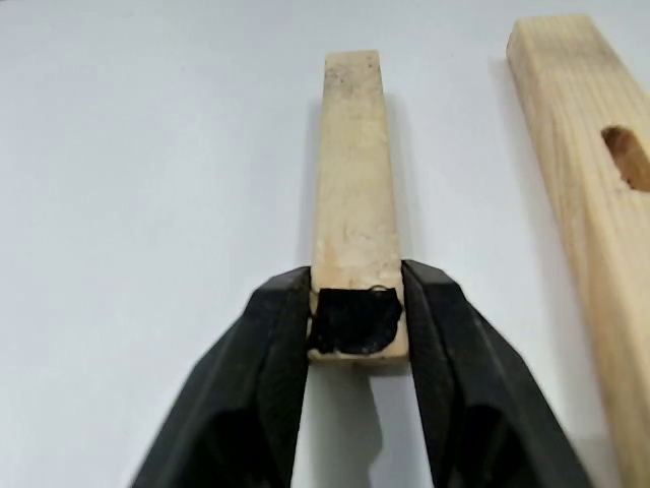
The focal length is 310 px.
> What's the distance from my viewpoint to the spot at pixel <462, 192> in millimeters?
139
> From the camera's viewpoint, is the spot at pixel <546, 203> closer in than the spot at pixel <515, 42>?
yes
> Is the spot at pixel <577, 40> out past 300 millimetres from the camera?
no
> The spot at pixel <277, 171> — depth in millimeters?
153
